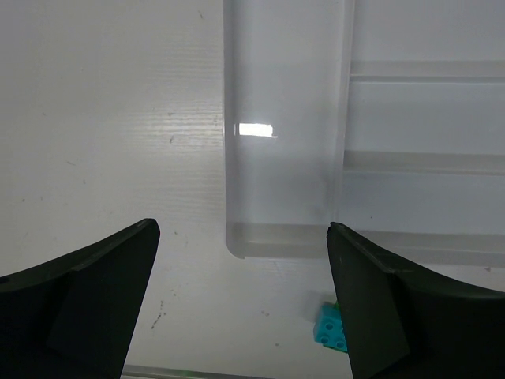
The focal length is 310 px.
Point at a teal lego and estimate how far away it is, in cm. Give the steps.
Position in the image: (330, 328)
Edges: (323, 303), (331, 348)
Span in pixels = sqrt((331 - 323)^2 + (348 - 303)^2) = 46 px
Actual span: about 4.4 cm
Depth = focal length * actual span / span in pixels = 310 * 4.4 / 46 = 29.7 cm
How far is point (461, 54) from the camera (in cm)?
26.9
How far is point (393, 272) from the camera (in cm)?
8.4
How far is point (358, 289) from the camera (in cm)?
10.5
